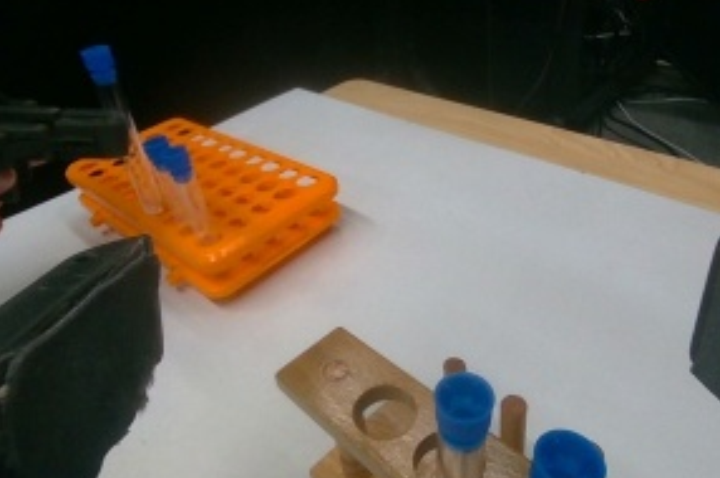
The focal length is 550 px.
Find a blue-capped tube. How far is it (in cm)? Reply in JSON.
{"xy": [464, 396], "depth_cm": 15.3}
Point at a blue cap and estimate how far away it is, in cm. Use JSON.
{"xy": [567, 469], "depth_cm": 12.9}
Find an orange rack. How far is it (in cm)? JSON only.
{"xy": [268, 194], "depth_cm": 40.4}
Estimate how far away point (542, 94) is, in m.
1.601
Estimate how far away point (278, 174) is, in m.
0.430
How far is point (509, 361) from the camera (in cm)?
31.1
